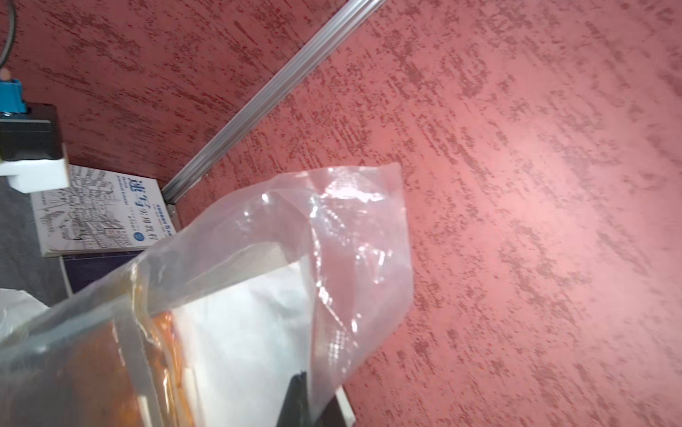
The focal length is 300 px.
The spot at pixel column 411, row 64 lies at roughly 0.547m from the camera.
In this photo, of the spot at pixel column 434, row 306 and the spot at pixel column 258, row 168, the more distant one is the spot at pixel column 258, row 168.
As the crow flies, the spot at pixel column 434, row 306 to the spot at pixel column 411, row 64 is 0.384m.
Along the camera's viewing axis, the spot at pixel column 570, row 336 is 0.410m out.
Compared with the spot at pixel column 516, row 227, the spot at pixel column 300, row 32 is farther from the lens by 0.140m.
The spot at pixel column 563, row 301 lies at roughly 0.417m from the camera.
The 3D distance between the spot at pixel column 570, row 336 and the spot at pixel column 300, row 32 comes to 0.631m.
